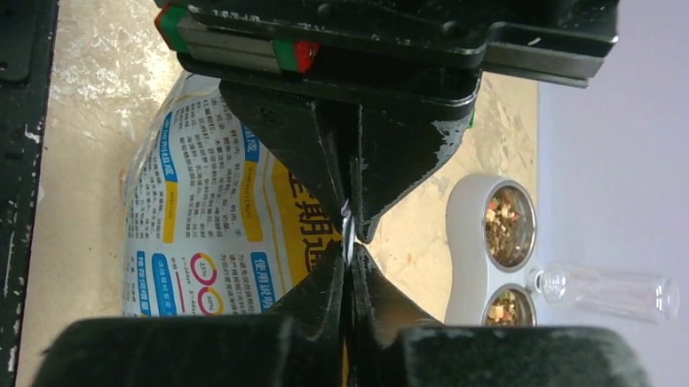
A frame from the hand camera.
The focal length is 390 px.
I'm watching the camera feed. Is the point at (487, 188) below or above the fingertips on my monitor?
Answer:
Above.
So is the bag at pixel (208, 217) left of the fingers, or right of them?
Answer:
Left.
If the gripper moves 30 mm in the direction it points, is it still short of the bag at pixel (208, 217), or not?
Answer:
Yep.
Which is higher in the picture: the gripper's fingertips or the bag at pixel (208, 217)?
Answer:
The bag at pixel (208, 217).
